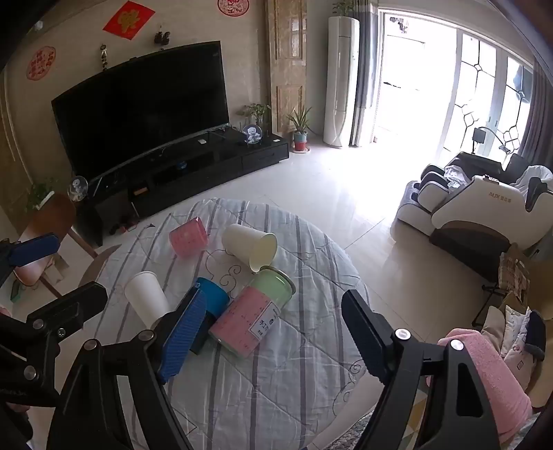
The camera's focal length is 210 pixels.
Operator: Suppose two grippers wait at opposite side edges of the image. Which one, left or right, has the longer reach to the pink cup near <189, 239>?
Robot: Right
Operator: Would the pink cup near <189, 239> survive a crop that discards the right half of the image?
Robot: Yes
